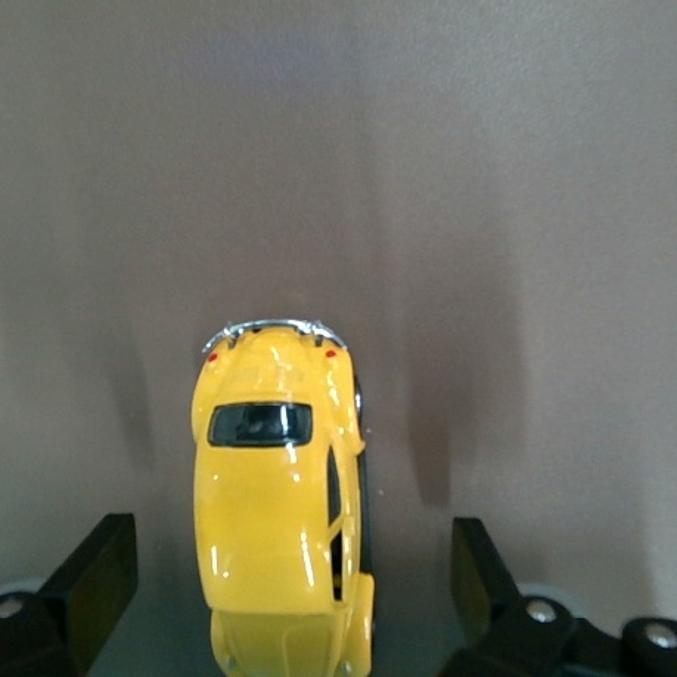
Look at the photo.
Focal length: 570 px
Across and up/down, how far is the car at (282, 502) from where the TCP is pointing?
2 millimetres to the left / 22 millimetres up
